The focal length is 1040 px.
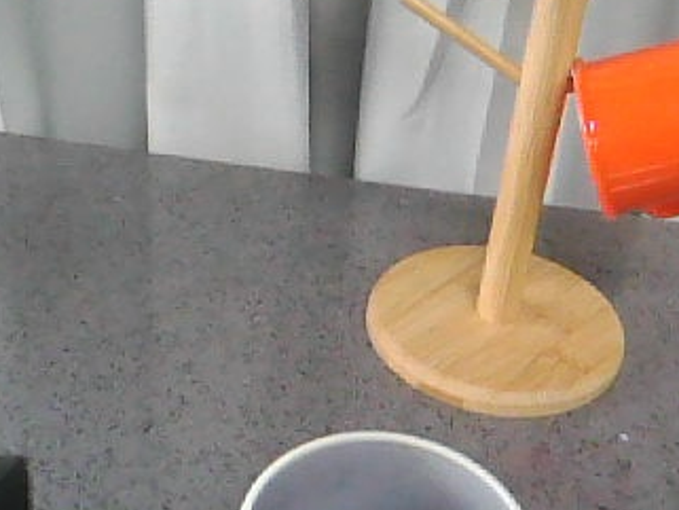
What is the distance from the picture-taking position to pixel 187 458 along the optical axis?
1.463ft

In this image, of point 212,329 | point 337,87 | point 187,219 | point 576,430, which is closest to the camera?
point 576,430

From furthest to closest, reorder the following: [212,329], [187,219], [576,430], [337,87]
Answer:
[337,87] > [187,219] > [212,329] > [576,430]

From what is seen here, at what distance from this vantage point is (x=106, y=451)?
1.464ft

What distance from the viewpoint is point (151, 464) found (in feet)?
1.45

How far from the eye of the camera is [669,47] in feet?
1.47

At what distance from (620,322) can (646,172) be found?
0.14 meters

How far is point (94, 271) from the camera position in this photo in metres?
0.56

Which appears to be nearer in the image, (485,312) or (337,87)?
(485,312)

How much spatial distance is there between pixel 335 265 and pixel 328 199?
0.07 meters

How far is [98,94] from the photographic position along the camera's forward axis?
27.04 inches

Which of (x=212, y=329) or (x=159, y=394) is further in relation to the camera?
(x=212, y=329)

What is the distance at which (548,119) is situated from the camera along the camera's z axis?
47.0 cm

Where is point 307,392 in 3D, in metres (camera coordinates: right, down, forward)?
(-0.015, 0.065, 0.488)

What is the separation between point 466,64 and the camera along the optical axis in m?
0.62

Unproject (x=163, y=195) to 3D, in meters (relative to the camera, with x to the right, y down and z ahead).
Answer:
(-0.104, -0.035, 0.628)

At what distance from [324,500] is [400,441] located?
0.103ft

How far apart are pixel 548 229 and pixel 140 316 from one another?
25.3 centimetres

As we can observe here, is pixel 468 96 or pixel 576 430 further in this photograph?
pixel 468 96

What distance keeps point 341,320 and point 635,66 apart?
19.4cm

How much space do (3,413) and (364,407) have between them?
159mm

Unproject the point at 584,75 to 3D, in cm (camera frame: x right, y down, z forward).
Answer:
(10.7, -7.8, 45.1)

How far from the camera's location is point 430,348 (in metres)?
0.50
